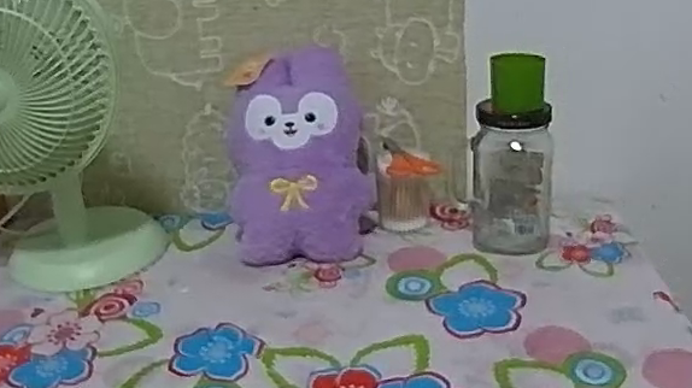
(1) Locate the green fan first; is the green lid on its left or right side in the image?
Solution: right
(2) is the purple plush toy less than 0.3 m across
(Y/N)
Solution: Y
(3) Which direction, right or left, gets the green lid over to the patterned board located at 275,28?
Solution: left
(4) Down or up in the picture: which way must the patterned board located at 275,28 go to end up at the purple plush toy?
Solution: down
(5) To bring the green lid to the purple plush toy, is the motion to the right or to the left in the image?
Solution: left
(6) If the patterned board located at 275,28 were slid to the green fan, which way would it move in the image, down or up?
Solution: down
